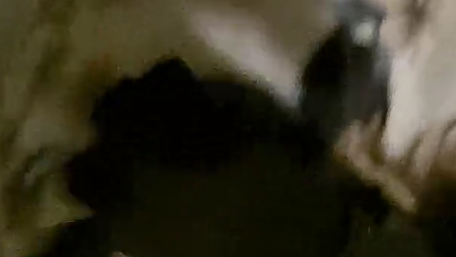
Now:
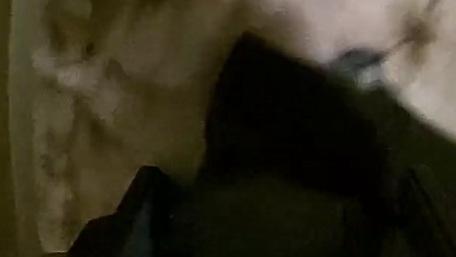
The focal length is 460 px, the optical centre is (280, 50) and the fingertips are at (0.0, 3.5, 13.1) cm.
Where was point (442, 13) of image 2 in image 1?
[442, 2]
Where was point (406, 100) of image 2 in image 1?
[392, 67]
